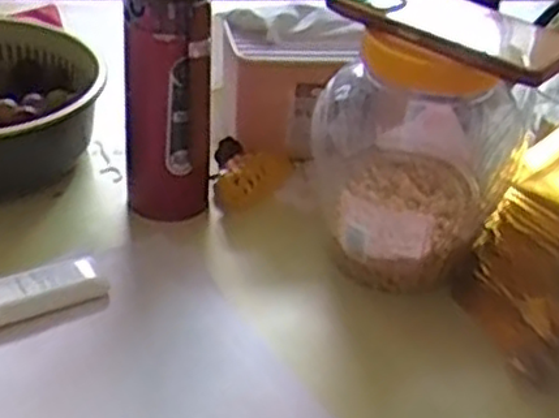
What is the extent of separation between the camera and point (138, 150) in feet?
2.276

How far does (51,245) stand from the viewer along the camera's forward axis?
682mm

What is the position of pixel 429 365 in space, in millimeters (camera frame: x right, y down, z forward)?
(102, 107, 581)

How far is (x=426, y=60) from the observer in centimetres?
55.9

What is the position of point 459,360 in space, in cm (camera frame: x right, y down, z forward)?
(12.4, 10.4, 58.8)

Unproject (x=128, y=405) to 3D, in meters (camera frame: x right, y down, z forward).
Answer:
(-0.094, 0.123, 0.532)

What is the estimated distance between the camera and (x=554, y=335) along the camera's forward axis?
0.572m

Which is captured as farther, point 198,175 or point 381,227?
point 198,175

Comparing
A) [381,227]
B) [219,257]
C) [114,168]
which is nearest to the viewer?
[381,227]

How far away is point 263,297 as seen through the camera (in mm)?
626

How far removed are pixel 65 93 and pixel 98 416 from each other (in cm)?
37.5

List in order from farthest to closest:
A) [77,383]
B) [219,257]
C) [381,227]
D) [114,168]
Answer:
1. [114,168]
2. [219,257]
3. [381,227]
4. [77,383]

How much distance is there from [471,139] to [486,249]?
9.3 cm

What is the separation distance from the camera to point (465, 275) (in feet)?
2.087

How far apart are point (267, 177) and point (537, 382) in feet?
0.955

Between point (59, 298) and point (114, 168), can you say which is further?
point (114, 168)

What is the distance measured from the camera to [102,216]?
715 millimetres

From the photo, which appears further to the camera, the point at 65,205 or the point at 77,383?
the point at 65,205

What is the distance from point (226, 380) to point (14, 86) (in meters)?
0.412

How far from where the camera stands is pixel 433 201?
2.135ft

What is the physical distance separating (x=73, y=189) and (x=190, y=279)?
170 millimetres

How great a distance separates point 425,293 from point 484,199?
83 millimetres

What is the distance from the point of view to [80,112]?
2.415ft
